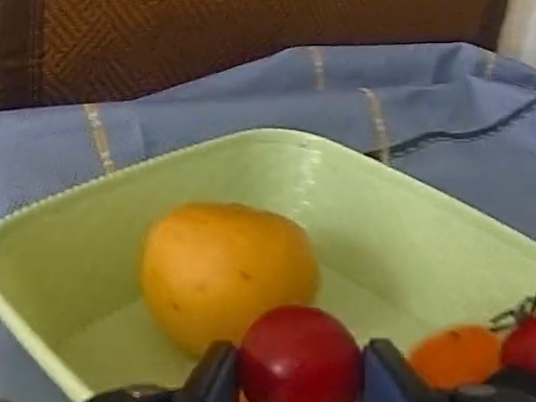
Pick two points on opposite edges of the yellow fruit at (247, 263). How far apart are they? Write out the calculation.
Real size ~ 6.2 cm
Edges: (141, 293), (312, 245)
Size in the image = sqrt((312 - 141)**2 + (293 - 245)**2) = 178 px
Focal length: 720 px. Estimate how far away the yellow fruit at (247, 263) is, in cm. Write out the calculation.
Depth = focal length * real size / size in the image = 720 * 6.2 / 178 = 25.1 cm
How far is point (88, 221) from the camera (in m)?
0.262
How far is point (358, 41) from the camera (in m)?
0.466
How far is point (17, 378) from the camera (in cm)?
24.0
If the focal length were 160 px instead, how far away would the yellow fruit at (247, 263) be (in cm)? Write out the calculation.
Depth = focal length * real size / size in the image = 160 * 6.2 / 178 = 5.6 cm
